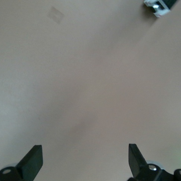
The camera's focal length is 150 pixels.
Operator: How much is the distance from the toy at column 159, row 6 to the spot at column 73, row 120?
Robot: 35.1 centimetres
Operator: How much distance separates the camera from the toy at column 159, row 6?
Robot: 32.6 centimetres
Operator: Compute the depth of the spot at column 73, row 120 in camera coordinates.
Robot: 40.2 centimetres
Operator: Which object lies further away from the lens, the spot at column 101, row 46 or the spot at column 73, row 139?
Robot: the spot at column 73, row 139
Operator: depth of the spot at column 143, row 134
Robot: 45.5 centimetres
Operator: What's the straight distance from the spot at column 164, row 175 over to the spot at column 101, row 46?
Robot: 30.8 centimetres
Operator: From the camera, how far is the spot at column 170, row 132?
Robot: 47.1 centimetres
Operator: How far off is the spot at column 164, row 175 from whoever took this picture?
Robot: 9.8 centimetres
